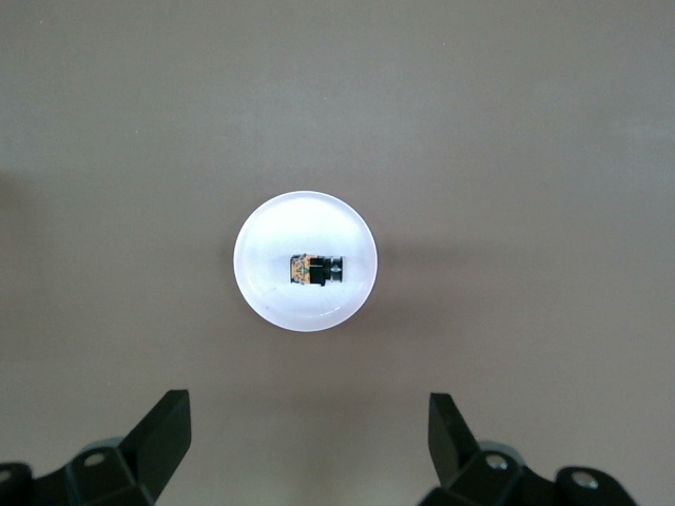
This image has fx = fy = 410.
Please report the distance between the lens and the spot at pixel (271,434).
Answer: That's 0.59 meters.
camera to the switch at (314,271) distance pls
Answer: I'd say 0.52 meters.
Give me the depth of the spot at pixel (499,111).
Answer: It's about 0.52 meters away.
Quick sanity check: the spot at pixel (630,335) more than 1 meter out from the camera?
Answer: no
So is the spot at pixel (535,16) further from the camera than 0.7 meters, would you say?
Answer: no
